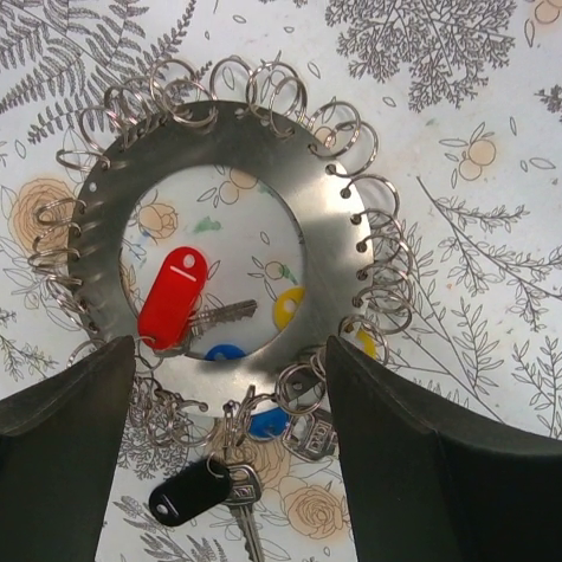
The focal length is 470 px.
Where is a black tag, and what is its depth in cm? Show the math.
Position in the image: (201, 485)
Edge pixels: (179, 472), (201, 513)
Span in pixels = √((201 - 179)² + (513 - 472)²) = 47 px
True span ≈ 2.2 cm
Depth = focal length × true span / span in pixels = 470 × 2.2 / 47 = 22.0 cm
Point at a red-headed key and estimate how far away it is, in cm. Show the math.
Position in the image: (180, 281)
Edge pixels: (153, 348), (191, 248)
Span in pixels = √((191 - 153)² + (348 - 248)²) = 107 px
True span ≈ 4.9 cm
Depth = focal length × true span / span in pixels = 470 × 4.9 / 107 = 21.5 cm
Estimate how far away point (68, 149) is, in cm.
21.6
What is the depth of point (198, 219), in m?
0.207
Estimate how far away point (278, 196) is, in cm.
19.8
